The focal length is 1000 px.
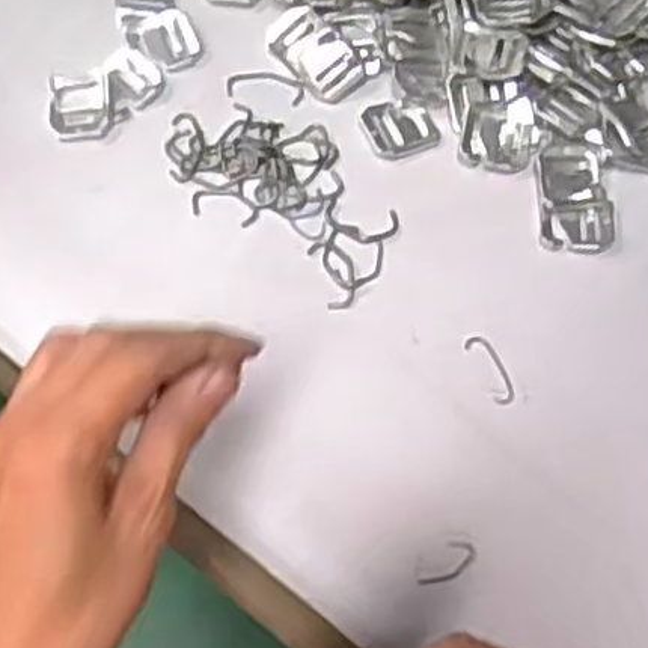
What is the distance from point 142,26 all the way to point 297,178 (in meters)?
0.118

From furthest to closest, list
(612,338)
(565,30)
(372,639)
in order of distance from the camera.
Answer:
(565,30) → (612,338) → (372,639)

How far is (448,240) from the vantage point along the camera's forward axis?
47.5 cm

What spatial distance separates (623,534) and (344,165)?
0.215 m

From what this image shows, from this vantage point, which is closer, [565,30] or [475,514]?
[475,514]

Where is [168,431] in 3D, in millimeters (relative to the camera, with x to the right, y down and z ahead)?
(-49, 34, 313)

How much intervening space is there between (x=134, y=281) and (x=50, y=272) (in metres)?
0.039

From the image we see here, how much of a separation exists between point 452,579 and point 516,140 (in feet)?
0.707

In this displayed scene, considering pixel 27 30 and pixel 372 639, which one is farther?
pixel 27 30

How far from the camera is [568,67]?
500 millimetres

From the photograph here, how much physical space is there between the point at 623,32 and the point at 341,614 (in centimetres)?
31.6

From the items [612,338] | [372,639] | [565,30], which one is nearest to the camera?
[372,639]

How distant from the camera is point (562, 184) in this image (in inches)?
19.11

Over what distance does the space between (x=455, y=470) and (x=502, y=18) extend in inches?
8.64

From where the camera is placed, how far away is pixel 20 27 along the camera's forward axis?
51.4cm

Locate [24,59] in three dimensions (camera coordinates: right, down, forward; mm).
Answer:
(-150, -133, 508)

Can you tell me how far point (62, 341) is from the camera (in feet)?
1.082

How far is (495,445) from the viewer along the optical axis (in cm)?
43.6

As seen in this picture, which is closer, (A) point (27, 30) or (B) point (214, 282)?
(B) point (214, 282)

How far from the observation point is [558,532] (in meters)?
0.422

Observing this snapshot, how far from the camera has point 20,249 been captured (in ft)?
1.547

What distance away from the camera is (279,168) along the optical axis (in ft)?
1.603

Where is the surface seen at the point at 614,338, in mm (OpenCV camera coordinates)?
(133, 7, 456)
